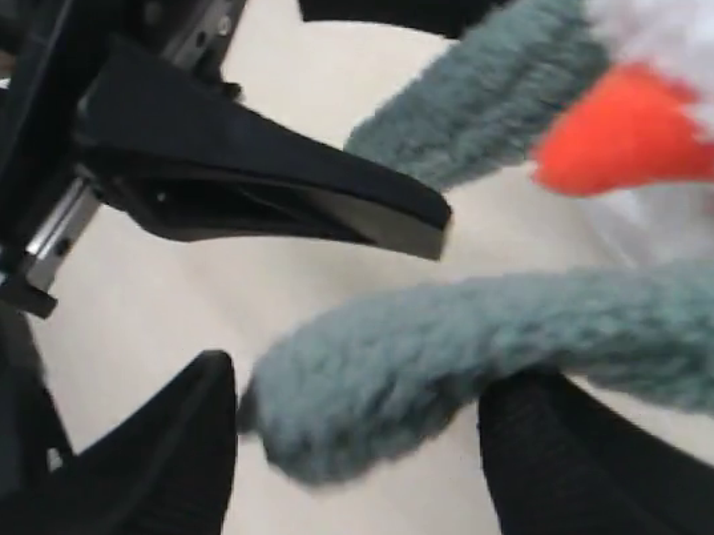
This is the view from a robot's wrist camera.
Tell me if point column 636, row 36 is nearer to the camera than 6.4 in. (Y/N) Y
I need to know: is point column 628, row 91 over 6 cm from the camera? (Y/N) Y
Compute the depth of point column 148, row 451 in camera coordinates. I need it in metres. That's 0.080 m.
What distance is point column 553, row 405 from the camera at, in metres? That's 0.091 m.
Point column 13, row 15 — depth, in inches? Roughly 5.2 in from the viewpoint.
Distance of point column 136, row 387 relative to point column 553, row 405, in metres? Just about 0.363 m.
